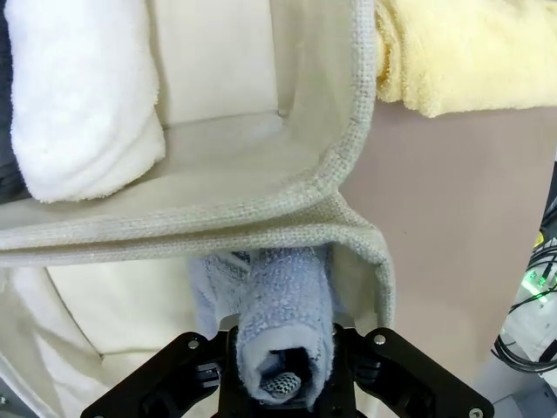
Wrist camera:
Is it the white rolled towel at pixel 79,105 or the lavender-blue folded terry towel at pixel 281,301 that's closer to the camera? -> lavender-blue folded terry towel
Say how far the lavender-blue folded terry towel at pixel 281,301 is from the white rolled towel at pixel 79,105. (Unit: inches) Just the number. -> 4.9
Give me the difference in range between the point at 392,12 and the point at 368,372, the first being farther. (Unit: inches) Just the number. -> 1.2
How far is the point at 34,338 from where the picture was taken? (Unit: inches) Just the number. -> 8.4
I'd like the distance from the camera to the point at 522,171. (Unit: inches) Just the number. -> 9.8
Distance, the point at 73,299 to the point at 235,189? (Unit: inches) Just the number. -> 10.1
